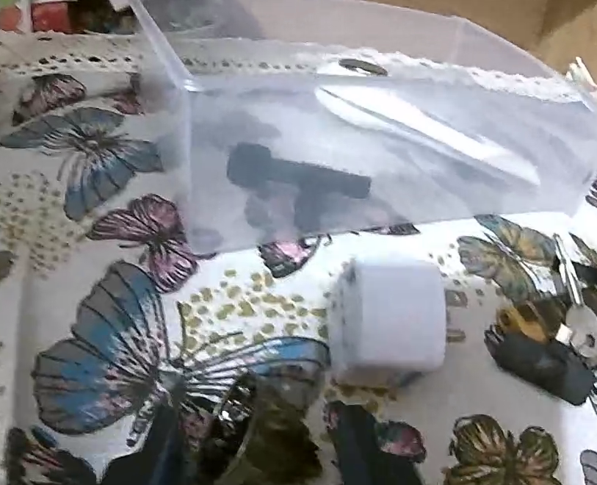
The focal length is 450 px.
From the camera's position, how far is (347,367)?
5.15 inches

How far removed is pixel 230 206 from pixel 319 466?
9.4 centimetres

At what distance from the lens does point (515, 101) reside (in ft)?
0.581

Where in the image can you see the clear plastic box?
(371, 124)

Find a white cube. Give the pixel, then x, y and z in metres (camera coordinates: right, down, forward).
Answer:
(390, 319), at (0.027, 0.022, 0.128)

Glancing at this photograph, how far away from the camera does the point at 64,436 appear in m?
0.108

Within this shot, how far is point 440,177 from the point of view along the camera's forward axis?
0.196 meters

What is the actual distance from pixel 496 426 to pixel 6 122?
0.299 metres

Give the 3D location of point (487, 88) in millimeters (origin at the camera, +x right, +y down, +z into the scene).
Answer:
(78, -65, 167)

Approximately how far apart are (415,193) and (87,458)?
166mm

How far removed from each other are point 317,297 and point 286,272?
0.016 meters

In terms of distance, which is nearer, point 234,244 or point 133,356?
point 133,356

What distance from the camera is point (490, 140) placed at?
0.190 m

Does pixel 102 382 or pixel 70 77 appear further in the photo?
pixel 70 77

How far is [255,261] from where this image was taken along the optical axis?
0.572 ft

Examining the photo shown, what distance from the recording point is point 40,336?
13.0 centimetres

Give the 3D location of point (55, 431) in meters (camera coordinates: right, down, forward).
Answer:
(-0.069, 0.053, 0.107)

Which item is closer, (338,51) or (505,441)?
(505,441)

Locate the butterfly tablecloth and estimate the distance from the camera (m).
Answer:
(85, 242), 0.167 m

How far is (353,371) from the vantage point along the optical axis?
131mm
